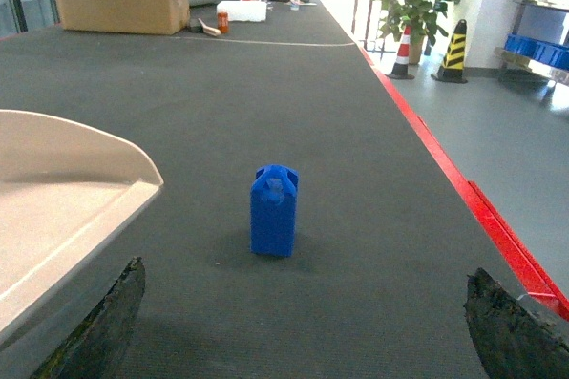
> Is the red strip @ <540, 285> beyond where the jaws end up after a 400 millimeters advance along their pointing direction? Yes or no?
No.
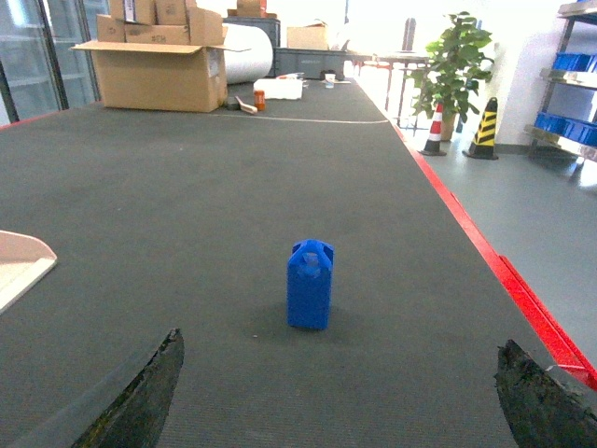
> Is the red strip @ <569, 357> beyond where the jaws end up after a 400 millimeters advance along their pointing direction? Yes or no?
No.
